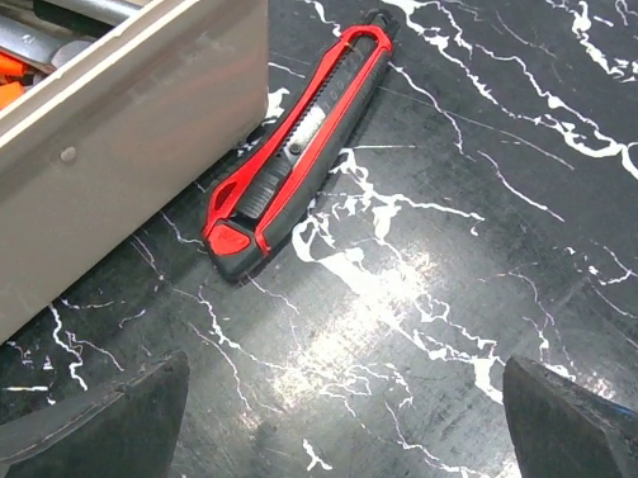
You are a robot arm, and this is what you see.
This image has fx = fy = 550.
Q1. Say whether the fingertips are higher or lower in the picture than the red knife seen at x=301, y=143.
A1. lower

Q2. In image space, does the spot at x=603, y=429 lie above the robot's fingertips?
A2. no

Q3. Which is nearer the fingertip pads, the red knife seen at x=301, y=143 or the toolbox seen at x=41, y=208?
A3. toolbox

